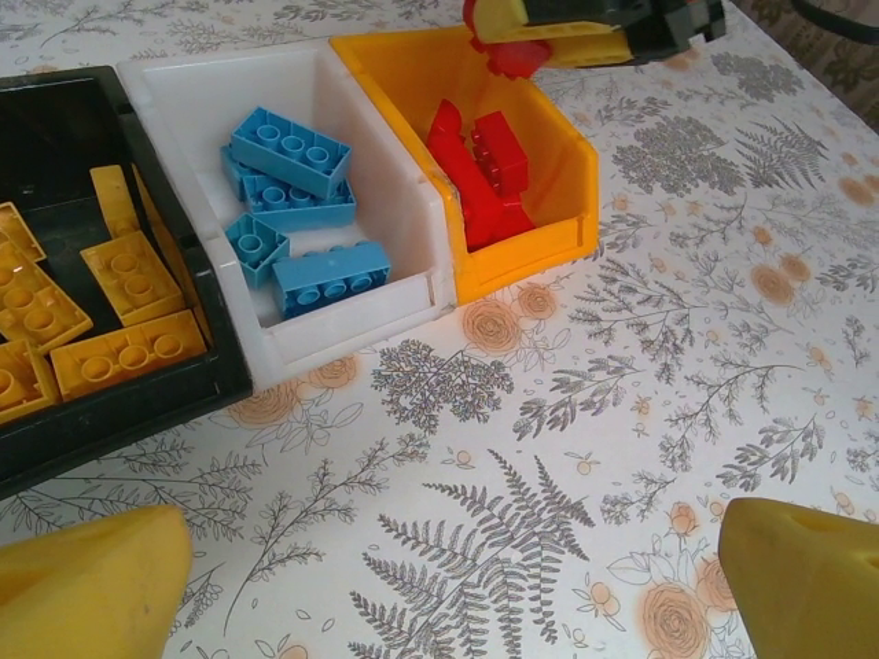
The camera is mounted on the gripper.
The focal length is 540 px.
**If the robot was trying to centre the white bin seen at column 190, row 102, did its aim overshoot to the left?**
no

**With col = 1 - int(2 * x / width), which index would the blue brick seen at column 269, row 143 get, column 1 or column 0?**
column 1

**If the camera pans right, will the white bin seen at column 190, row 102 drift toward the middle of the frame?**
no

